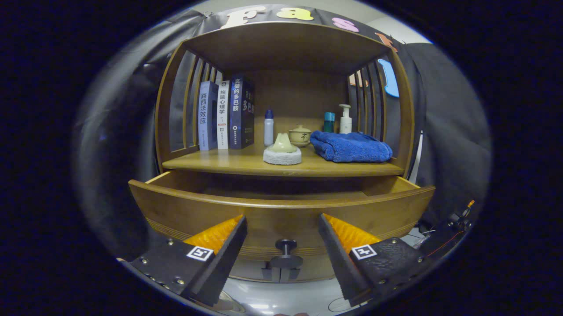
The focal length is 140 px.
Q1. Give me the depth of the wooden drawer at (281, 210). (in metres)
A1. It's roughly 0.14 metres from the lens.

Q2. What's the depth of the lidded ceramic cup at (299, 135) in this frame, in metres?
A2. Depth: 0.44 metres.

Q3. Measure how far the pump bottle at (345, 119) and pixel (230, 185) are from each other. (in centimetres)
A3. About 46 centimetres.

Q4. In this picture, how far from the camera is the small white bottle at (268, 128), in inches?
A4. About 17 inches from the camera.

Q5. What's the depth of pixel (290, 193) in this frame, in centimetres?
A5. Approximately 38 centimetres.

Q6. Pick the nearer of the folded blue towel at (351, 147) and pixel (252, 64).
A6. I'd say the folded blue towel at (351, 147).

